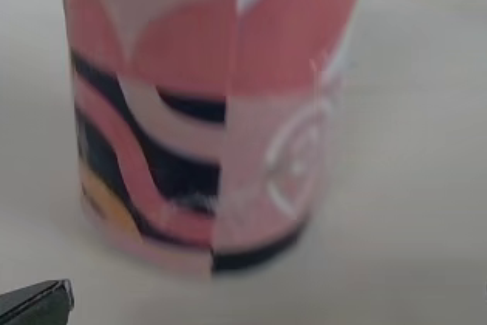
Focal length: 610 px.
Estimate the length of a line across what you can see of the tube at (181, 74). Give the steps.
True span ≈ 6.1 cm
Edges: (70, 74), (339, 74)
Apparent span = 339 − 70 = 269 px
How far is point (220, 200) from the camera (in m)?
0.139
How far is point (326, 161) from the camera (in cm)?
18.5
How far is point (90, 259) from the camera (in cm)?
14.2
